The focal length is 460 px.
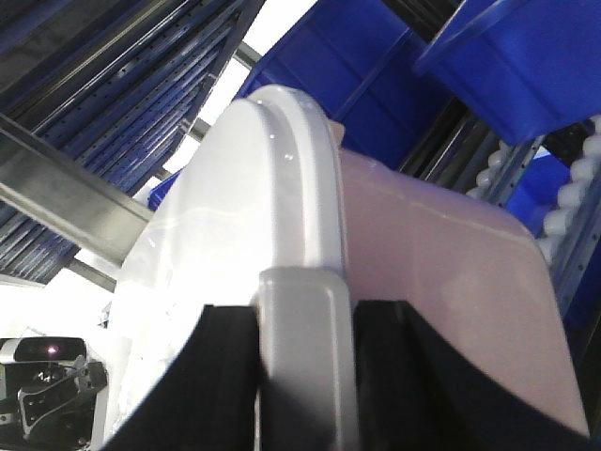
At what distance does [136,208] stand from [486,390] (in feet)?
1.330

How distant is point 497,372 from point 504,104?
0.452 m

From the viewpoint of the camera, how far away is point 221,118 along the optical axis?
19.1 cm

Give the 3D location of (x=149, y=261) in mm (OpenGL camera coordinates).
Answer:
(-86, -29, -268)

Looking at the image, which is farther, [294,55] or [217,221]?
[294,55]

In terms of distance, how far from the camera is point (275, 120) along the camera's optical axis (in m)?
0.134

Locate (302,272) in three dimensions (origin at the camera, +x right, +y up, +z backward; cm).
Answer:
(0.1, -1.4, -10.5)

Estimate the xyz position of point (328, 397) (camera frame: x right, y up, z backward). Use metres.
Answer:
(0.006, -0.036, -0.089)

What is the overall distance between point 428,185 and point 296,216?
97mm

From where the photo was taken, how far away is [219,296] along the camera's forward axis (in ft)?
0.505

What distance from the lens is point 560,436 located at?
0.209ft

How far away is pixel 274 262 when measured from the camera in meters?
0.111

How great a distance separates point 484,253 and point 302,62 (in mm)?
771

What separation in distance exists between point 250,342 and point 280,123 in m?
0.065

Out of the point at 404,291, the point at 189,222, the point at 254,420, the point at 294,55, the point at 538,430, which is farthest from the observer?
the point at 294,55

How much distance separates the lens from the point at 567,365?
18.3 centimetres

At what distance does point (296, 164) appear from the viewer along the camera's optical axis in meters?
0.121

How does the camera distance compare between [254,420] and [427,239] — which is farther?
[427,239]

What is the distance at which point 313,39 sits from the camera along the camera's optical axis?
89.7 cm

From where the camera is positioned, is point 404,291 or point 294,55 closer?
point 404,291

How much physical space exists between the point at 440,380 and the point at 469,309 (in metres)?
0.090

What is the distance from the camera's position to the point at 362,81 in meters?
0.911

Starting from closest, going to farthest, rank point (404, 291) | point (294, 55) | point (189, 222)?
point (404, 291), point (189, 222), point (294, 55)
